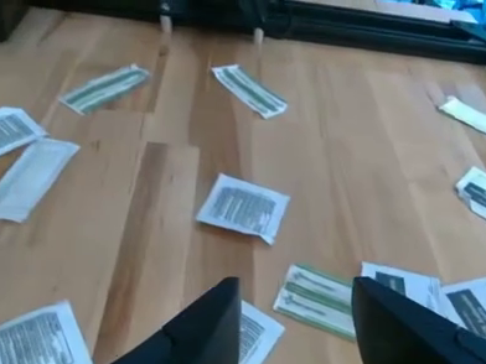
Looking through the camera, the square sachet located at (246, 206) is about 30.0 cm away.
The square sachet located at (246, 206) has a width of 5.6 cm.
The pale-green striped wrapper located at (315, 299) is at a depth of 25.9 cm.
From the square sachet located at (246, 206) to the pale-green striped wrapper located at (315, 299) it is 8.7 cm.
